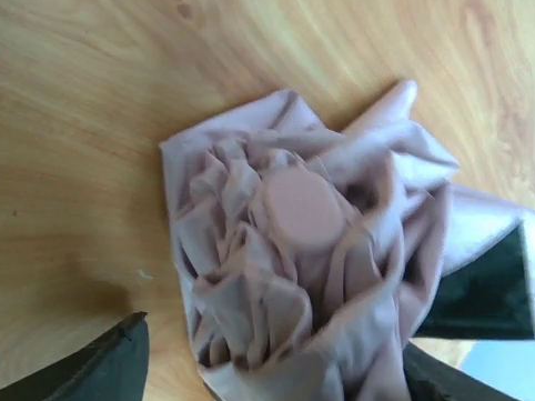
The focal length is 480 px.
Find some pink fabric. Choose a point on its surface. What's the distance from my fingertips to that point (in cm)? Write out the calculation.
Where the fingertips would meet: pixel (252, 323), depth ≈ 14.9 cm
Pink fabric: pixel (325, 222), depth ≈ 10.5 cm
Ahead = object depth − fingertip depth = 10.5 − 14.9 = -4.4 cm
Right of the fingertips ≈ 1.6 cm
Down from the fingertips ≈ -2.7 cm
Straight-line distance = √(ahead² + right² + down²) = √((-4.4)² + 1.6² + (-2.7)²) = 5.4 cm
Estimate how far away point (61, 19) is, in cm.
9.8
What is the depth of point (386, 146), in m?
0.122
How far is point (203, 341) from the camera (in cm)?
12.4
